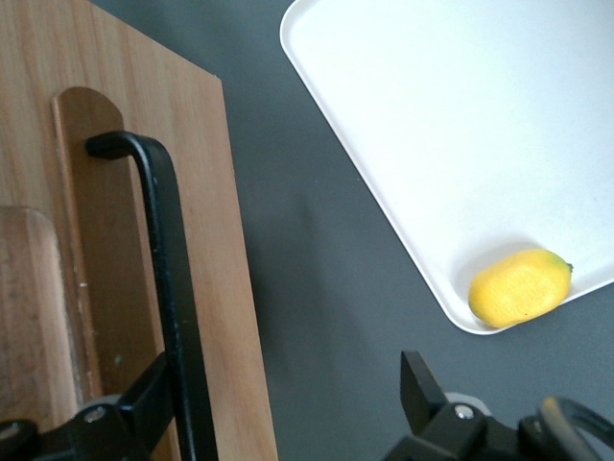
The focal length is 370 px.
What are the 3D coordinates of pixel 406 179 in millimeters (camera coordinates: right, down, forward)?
(93, -51, 364)

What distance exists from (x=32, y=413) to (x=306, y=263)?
1.001 feet

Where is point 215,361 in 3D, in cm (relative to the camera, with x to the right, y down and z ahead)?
(-5.1, 6.9, 19.4)

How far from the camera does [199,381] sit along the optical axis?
0.422 feet

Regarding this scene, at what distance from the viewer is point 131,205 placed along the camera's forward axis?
161mm

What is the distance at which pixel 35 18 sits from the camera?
0.473 ft

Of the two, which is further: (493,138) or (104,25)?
(493,138)

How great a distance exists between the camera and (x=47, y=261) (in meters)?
0.129

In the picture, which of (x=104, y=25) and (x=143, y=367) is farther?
(x=104, y=25)

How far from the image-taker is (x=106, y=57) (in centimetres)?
17.1

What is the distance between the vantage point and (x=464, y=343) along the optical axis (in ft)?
1.162

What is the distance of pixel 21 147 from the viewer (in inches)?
5.11

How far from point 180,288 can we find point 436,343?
0.303m

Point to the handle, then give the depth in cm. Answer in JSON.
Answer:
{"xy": [173, 289], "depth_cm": 12.5}

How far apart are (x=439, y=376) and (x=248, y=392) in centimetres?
22.7

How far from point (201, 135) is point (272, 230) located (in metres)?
0.209

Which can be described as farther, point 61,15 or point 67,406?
point 61,15

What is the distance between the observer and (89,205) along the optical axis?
142 mm
